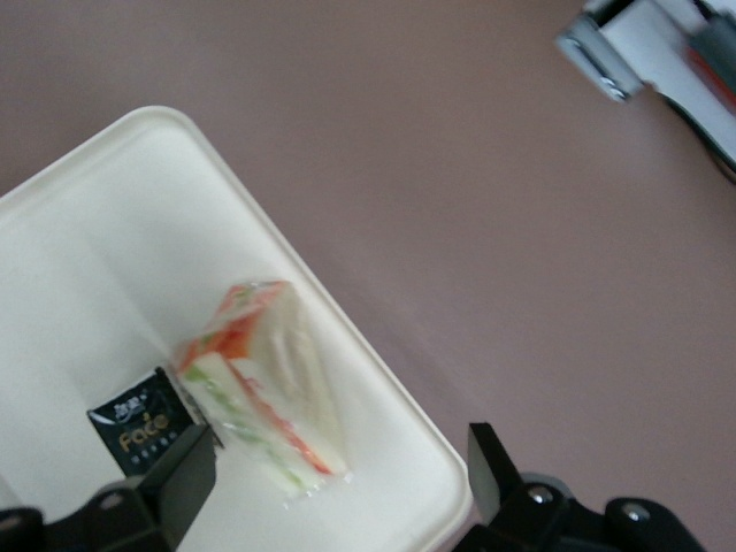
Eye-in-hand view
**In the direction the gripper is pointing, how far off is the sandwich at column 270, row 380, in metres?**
0.096 metres

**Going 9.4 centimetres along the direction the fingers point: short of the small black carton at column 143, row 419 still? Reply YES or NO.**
YES

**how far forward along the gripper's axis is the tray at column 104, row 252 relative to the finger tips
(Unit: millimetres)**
166 millimetres

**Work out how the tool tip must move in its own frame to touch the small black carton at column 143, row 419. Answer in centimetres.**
13.7 centimetres to the left, 5.3 centimetres down and 11.7 centimetres forward

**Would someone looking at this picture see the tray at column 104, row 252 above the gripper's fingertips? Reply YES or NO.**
YES

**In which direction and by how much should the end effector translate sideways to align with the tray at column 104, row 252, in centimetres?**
18.4 centimetres to the left

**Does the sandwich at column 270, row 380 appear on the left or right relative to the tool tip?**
left

